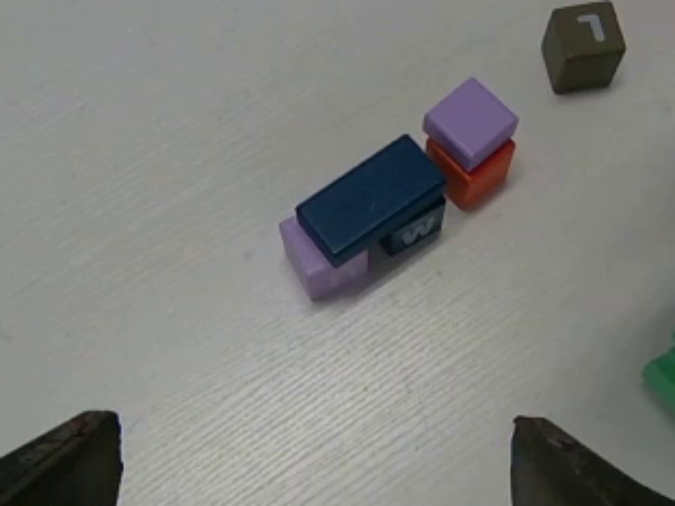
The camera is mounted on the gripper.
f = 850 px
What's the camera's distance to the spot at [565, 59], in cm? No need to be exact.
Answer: 41 cm
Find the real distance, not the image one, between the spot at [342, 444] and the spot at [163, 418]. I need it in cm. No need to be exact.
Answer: 8 cm
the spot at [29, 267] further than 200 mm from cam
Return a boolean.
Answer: True
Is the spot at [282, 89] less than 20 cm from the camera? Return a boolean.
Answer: False
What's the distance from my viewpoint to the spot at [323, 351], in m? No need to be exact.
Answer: 0.38 m
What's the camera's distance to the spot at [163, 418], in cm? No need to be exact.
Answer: 38 cm
